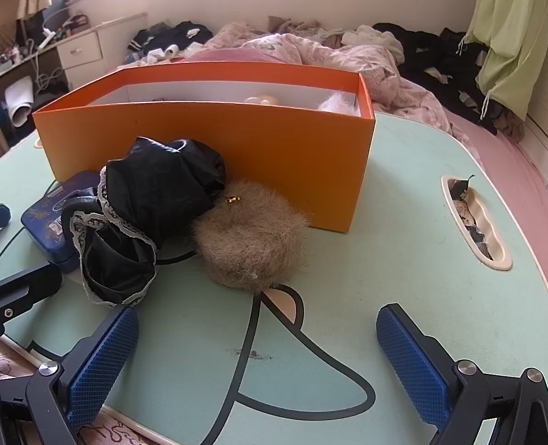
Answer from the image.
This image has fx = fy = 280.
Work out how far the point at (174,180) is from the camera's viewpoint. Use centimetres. 11.7 centimetres.
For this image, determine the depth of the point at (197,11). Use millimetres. 1141 millimetres.
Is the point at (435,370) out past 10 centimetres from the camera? No.
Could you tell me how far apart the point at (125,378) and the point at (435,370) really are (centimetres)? 11.1 centimetres.
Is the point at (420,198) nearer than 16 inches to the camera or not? Yes.
